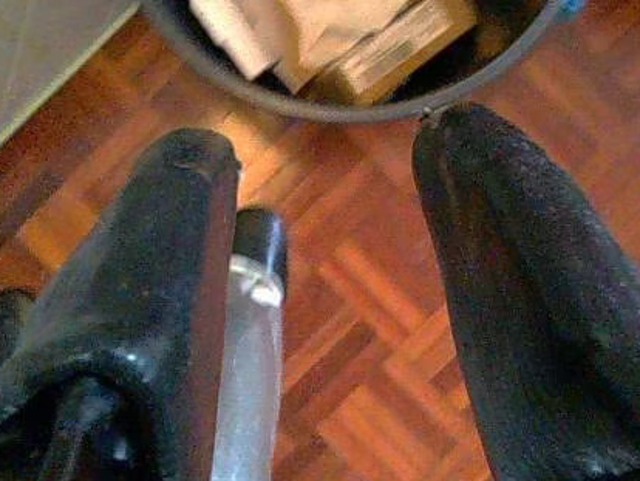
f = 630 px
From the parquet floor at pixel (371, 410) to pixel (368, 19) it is 39.5 centimetres.
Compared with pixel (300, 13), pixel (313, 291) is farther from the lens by 18.2 centimetres.
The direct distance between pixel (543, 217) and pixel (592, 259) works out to 0.7 centimetres.
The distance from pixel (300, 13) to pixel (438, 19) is 10.4 centimetres.
